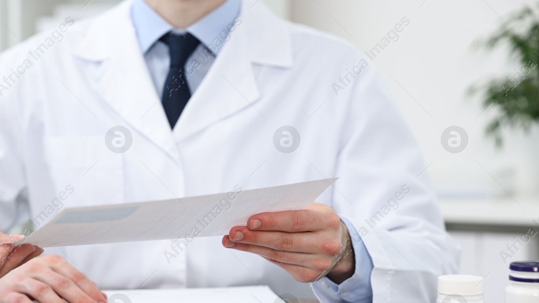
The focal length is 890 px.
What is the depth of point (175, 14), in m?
1.421
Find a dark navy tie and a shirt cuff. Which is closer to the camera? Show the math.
Dark navy tie: at (177, 74), depth ≈ 137.6 cm
Shirt cuff: at (353, 284), depth ≈ 109.1 cm
Comparison: 109.1 < 137.6
Closer to the camera: shirt cuff
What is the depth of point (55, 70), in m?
1.409
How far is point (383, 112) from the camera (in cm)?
136.6
